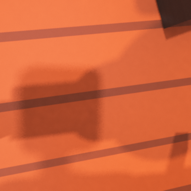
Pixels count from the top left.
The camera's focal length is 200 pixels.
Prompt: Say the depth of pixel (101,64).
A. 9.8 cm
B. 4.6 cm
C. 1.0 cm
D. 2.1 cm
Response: A. 9.8 cm

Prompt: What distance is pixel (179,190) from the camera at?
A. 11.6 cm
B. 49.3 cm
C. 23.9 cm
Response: A. 11.6 cm

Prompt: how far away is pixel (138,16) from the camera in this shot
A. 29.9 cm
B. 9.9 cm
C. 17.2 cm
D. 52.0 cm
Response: B. 9.9 cm

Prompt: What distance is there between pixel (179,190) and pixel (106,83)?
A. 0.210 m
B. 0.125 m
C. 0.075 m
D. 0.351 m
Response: C. 0.075 m

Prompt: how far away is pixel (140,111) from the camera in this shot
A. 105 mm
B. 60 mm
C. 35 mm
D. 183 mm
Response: A. 105 mm

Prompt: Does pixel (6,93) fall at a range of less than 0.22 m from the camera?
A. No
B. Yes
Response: B. Yes

